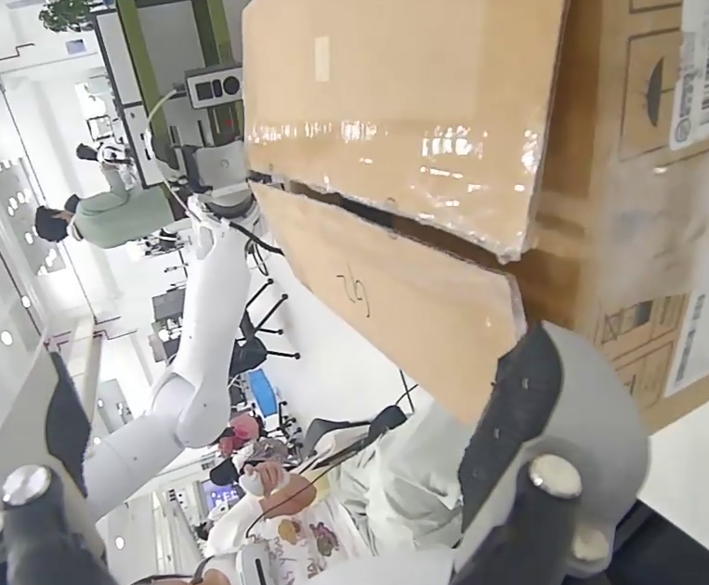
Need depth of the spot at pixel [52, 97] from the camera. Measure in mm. That's 5493 mm.
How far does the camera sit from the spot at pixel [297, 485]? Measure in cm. About 117.7 cm.
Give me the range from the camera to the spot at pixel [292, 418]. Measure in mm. Its depth is about 4131 mm.
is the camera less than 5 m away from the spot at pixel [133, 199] Yes.
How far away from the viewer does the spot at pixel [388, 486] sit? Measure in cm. I'd estimate 85.8 cm.
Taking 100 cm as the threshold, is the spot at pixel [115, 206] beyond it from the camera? Yes.
